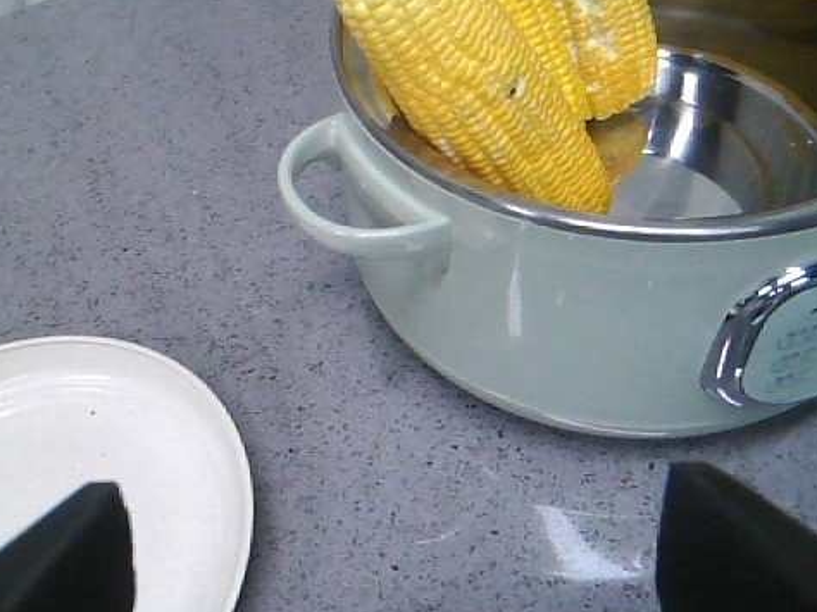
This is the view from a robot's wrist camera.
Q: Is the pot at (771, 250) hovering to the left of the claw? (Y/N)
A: N
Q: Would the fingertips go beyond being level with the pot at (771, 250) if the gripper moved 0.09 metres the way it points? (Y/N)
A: N
